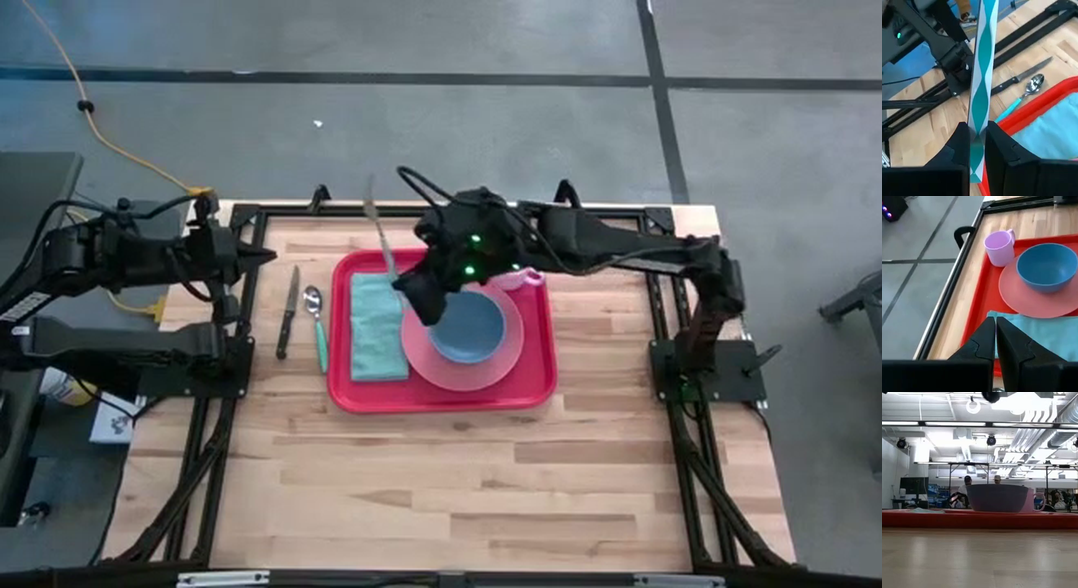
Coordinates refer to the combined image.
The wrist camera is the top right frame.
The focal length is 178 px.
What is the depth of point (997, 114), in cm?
47.9
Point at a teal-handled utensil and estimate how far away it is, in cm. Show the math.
Location: (1018, 101)
Edges: (1008, 115), (1043, 75)
Size in the image = sqrt((1043 - 1008)^2 + (115 - 75)^2) = 53 px
True size ≈ 13.6 cm
Distance from the camera = focal length * true size / size in the image = 178 * 13.6 / 53 = 45.7 cm
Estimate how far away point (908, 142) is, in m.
0.58
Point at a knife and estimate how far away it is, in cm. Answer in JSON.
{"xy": [1023, 76], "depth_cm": 49.3}
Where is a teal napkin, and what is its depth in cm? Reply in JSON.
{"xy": [1071, 126], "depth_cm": 36.9}
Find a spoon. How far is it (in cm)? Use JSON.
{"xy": [1033, 85], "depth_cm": 45.7}
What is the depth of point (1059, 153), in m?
0.36
